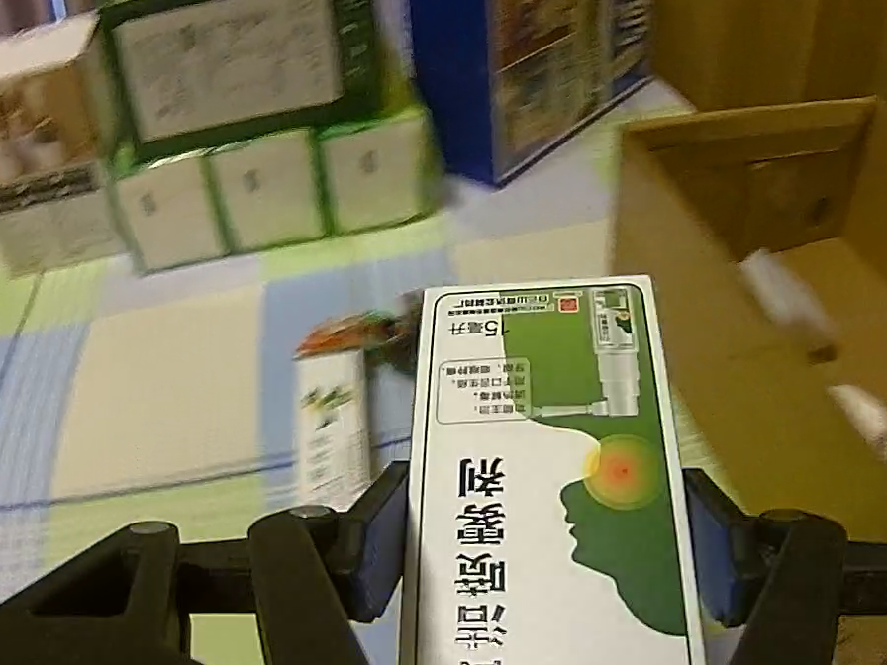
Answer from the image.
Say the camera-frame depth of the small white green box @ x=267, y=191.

53.5 cm

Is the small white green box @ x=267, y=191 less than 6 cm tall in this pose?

No

